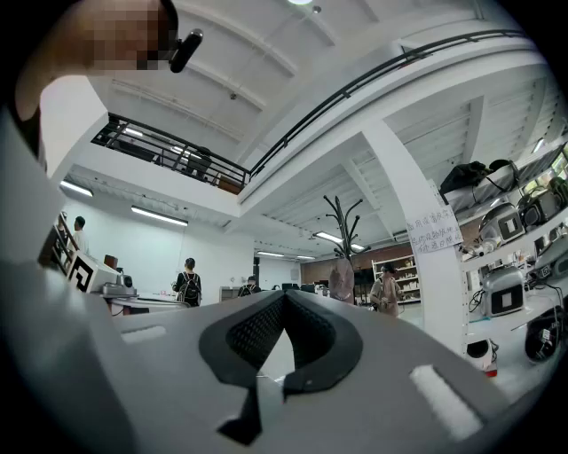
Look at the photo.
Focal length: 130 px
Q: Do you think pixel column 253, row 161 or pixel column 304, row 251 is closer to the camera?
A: pixel column 253, row 161
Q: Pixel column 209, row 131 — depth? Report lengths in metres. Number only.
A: 3.66
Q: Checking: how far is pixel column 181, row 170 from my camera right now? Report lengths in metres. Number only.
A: 2.15
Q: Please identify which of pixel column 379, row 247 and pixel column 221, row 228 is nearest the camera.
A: pixel column 221, row 228
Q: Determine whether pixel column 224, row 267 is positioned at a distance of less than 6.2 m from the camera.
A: yes
